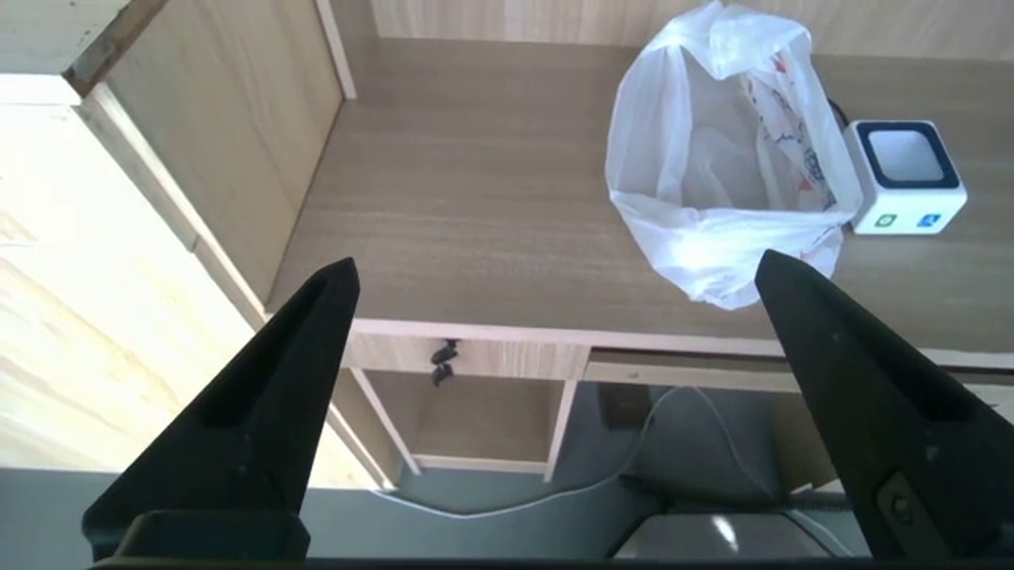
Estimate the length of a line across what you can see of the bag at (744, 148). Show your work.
Real size: about 21.5 cm
Edge pixels: (610, 193), (834, 119)
Size in pixels = sqrt((834 - 610)^2 + (193 - 119)^2) = 236 px
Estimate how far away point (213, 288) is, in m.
0.43
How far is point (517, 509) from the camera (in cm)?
105.6
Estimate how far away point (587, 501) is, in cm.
105.9
